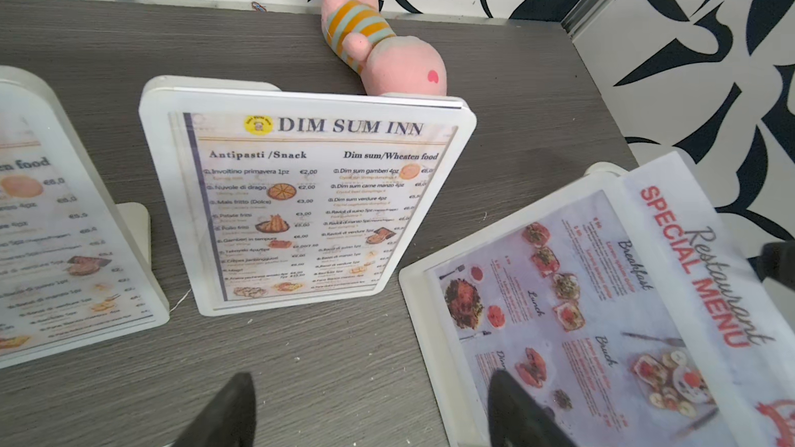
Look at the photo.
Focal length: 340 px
- The DIM SUM INN menu at <6, 274>, relative to the gripper: left side or right side? Use a full sentence.
- Relative to the end effector, the DIM SUM INN menu at <6, 274> falls on the left.
- How far does the hand need to go straight ahead to be even with the DIM SUM INN menu at <6, 274> (m)? Use a full sentence.
- Counting only the direction the gripper points, the DIM SUM INN menu at <6, 274> is ahead of the jaw tips by 0.089m.
